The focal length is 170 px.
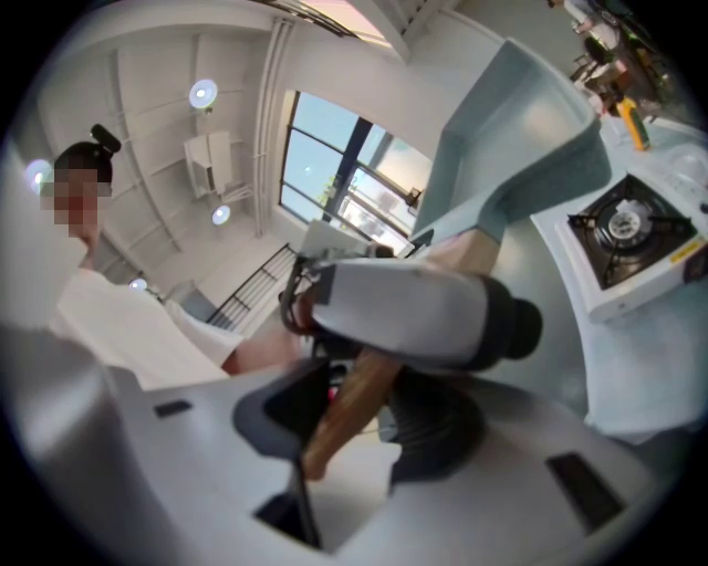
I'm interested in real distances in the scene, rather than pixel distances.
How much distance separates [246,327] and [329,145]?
5565 mm

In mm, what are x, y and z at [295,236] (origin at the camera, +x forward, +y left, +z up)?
(5653, 2236, 1493)

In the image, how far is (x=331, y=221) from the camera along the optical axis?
15.930 ft

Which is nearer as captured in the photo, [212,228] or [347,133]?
[347,133]

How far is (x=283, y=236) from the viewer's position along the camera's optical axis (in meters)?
6.020

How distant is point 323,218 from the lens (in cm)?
493.3

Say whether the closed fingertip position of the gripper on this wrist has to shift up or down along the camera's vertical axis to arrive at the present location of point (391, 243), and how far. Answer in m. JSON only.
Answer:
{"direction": "up", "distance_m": 0.975}

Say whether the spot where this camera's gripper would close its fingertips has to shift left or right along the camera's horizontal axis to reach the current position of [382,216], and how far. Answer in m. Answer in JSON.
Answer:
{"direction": "right", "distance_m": 0.602}

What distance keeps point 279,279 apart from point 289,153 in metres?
4.001

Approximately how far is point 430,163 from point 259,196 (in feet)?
16.177

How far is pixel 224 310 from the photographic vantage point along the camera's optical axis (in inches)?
173.17

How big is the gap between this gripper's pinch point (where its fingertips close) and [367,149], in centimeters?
403.4

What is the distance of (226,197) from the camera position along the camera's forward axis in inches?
156.50

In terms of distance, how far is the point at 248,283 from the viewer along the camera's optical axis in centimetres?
496.4

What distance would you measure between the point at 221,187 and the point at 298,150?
2361mm

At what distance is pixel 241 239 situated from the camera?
536.1cm

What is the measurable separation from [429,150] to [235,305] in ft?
21.072

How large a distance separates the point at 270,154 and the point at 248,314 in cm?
481.0

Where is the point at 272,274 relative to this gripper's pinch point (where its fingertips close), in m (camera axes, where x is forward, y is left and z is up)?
(5.322, 2.984, 0.155)

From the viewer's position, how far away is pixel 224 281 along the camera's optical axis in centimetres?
462.6

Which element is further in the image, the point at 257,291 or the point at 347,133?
the point at 257,291

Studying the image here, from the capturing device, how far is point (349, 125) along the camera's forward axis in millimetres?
2754

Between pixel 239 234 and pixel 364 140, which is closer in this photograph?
pixel 364 140

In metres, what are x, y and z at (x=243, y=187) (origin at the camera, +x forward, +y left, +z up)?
(4.304, 3.645, 2.879)

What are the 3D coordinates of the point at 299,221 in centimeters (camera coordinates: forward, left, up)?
(537.6, 203.1, 192.6)
